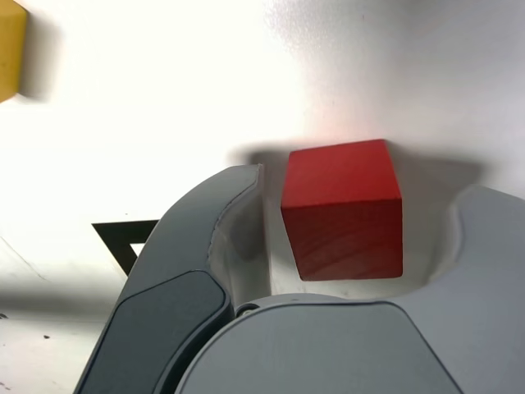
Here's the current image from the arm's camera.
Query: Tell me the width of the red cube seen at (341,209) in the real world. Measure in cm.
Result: 3.8 cm
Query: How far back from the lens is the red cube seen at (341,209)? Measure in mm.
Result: 105 mm
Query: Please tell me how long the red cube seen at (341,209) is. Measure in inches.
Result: 2.1 in
